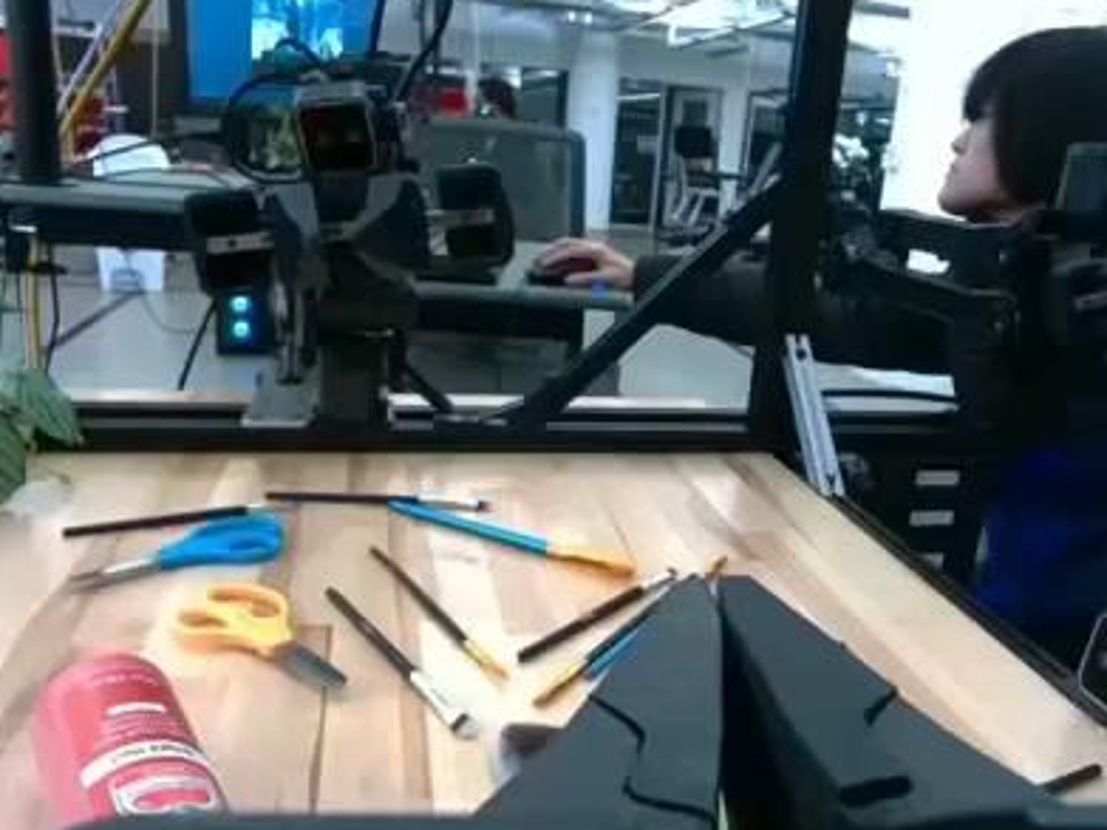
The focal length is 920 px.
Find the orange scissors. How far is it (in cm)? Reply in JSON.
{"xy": [233, 618], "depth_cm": 46.2}
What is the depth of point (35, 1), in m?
1.076
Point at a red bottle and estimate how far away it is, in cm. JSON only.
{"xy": [120, 757], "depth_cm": 29.0}
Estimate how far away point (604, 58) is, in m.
4.253
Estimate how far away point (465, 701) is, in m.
0.421
